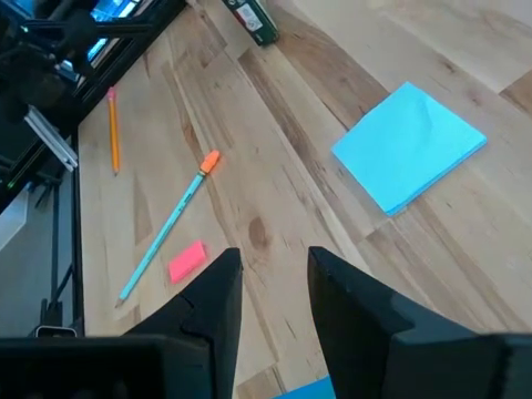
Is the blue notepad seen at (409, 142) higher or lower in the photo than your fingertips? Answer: Higher.
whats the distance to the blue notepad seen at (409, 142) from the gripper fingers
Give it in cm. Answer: Approx. 18.6 centimeters.
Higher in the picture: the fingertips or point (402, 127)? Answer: Point (402, 127).
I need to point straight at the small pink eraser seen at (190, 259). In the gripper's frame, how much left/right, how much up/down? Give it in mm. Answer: Left by 63 millimeters; down by 115 millimeters.
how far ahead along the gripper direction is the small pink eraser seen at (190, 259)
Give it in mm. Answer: Approx. 203 millimeters.
